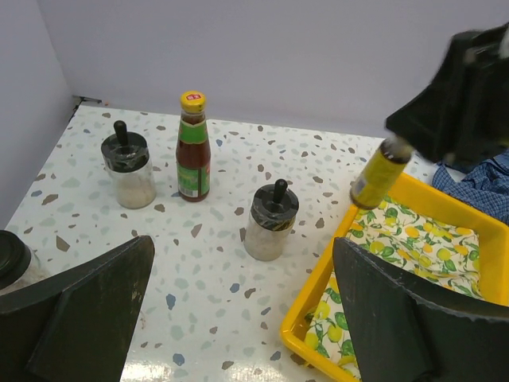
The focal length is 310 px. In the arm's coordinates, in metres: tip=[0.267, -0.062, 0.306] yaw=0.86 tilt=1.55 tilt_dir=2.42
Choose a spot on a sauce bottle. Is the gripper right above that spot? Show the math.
Sauce bottle: pixel (193, 151)
Where the gripper would land: (220, 373)
Gap right in the picture ≈ -0.060 m
Gap up in the picture ≈ 0.256 m
Picture right, in the arm's axes = (cos(yaw), sin(yaw)) = (cos(0.86), sin(0.86)) = (0.652, 0.758)
Picture up, in the arm's axes = (-sin(yaw), cos(yaw)) = (-0.758, 0.652)
Move = gap right × picture right + gap up × picture up = -0.060 × (0.652, 0.758) + 0.256 × (-0.758, 0.652) = (-0.233, 0.121) m
New position = tip + move = (0.267, -0.062) + (-0.233, 0.121) = (0.034, 0.059) m
Length of the move = √((-0.233)² + 0.121²) = 0.263 m
Lined up (within 0.02 m)? 0.263 ≥ 0.02, so no
